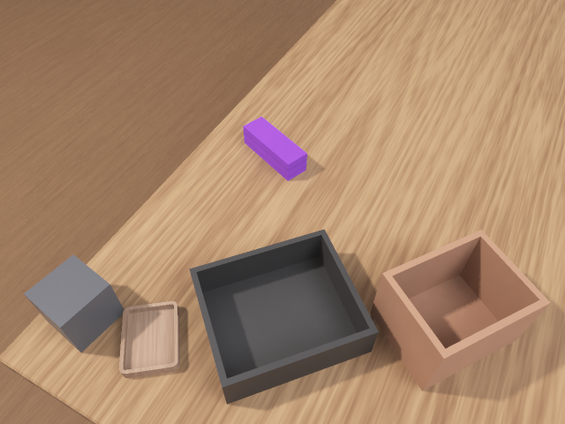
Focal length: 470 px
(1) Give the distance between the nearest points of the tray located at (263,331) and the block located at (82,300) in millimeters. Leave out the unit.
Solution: 77
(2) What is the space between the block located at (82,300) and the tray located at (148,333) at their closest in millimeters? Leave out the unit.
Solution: 4
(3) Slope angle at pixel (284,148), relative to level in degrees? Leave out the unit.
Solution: 0
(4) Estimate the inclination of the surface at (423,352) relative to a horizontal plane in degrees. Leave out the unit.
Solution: 90
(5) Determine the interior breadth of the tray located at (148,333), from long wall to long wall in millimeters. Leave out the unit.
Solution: 49
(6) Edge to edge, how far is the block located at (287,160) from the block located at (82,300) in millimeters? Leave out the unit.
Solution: 260
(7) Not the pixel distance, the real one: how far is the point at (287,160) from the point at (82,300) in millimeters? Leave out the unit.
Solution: 294
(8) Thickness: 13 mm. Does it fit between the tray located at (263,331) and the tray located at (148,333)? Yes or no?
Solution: Yes.
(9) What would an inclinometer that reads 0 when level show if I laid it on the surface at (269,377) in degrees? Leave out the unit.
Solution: 90
